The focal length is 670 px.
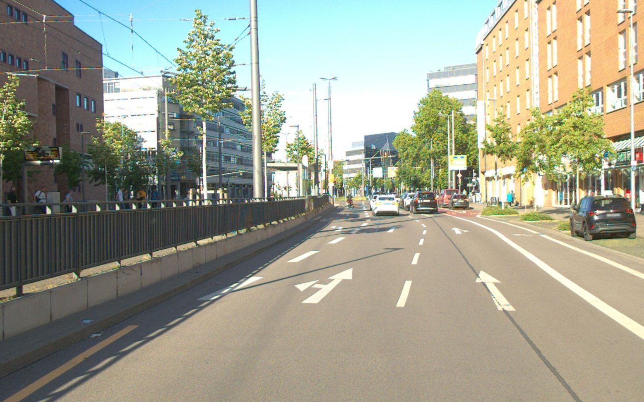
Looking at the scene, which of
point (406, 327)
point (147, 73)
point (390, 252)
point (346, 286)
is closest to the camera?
point (406, 327)

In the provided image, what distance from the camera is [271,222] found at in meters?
24.3

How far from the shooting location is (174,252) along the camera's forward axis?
1343cm

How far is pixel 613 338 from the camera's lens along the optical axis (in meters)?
7.91

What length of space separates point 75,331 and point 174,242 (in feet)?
17.6

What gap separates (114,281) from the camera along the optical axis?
9.53 m

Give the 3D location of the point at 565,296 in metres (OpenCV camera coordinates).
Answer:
(4.16, 1.56, 11.31)

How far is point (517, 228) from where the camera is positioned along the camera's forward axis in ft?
109

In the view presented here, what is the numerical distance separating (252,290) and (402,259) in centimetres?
649

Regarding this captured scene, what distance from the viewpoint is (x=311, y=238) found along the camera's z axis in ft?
82.7

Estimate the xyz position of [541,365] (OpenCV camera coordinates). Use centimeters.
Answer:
(215, 154, 651)

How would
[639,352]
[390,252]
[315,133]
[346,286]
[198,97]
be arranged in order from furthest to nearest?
[315,133]
[390,252]
[198,97]
[346,286]
[639,352]

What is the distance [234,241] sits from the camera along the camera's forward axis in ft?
57.2

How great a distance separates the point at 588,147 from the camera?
2924cm

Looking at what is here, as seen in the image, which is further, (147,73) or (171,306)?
(147,73)

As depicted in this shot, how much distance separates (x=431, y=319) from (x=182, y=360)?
12.1 ft

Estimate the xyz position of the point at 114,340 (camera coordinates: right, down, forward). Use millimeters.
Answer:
(-2341, 1502, 7623)

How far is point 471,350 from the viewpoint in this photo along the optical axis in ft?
23.3

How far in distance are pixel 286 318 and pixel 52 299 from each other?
9.76 feet

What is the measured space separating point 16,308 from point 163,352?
1.57 metres

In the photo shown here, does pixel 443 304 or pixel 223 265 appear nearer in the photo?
pixel 443 304

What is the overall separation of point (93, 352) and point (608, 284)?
33.7 feet
